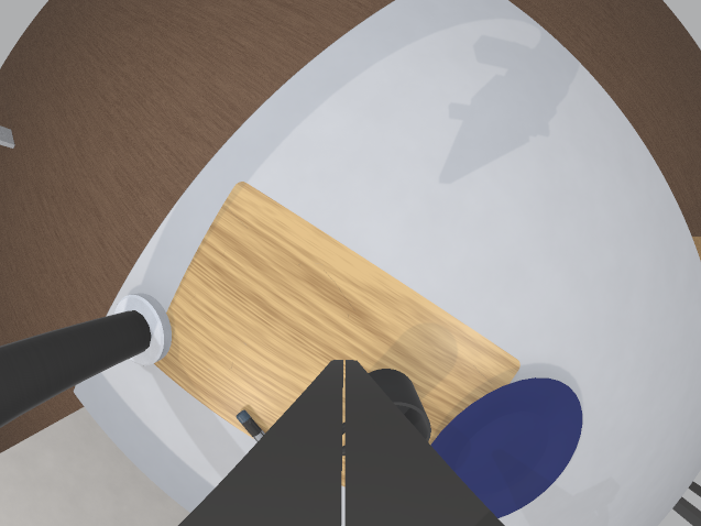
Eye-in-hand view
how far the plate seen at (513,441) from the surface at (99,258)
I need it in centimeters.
Approximately 158.0 cm
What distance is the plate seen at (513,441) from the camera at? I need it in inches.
Approximately 11.9 in
